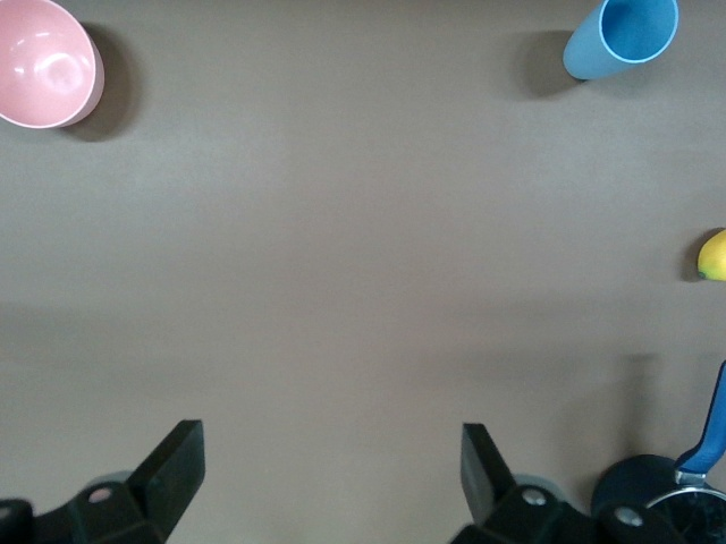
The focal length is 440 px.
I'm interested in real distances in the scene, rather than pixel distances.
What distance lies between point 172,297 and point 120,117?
0.23 metres

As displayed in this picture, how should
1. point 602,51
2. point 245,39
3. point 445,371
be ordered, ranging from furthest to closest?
1. point 445,371
2. point 245,39
3. point 602,51

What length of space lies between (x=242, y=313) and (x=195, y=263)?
0.285ft

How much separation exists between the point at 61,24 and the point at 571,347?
738 mm

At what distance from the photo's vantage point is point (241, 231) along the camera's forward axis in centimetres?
55.6

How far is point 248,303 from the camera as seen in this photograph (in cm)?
57.1

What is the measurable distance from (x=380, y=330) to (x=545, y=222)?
0.25 meters

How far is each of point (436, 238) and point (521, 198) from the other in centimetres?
11.8

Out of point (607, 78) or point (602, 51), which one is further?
point (607, 78)

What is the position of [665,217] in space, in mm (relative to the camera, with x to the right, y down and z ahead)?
(387, -73, 562)

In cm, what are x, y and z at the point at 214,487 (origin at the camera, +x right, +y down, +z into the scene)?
(-21.2, 30.1, 61.2)

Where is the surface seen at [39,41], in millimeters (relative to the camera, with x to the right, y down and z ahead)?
(-382, -272, 510)

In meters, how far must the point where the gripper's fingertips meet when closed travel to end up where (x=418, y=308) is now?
0.42

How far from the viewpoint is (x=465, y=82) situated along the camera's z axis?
1.744 ft

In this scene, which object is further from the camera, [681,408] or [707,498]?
[681,408]

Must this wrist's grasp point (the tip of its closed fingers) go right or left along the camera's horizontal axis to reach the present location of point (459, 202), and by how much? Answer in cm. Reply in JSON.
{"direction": "right", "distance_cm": 13.0}

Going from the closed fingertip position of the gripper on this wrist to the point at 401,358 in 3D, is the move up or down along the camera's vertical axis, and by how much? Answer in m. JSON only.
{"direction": "down", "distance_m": 0.054}

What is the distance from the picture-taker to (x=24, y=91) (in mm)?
515

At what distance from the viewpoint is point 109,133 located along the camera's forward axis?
1.751ft

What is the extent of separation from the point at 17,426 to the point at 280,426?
35.8 cm

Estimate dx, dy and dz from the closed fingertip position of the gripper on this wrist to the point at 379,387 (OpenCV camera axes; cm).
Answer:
(2.9, 9.3, 42.8)

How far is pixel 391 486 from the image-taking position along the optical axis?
0.62 metres

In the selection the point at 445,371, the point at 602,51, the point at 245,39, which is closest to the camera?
the point at 602,51

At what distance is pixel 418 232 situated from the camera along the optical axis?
1.835 feet

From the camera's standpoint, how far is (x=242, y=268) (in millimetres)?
563

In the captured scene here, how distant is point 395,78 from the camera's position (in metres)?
0.53

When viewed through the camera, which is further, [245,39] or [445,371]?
[445,371]
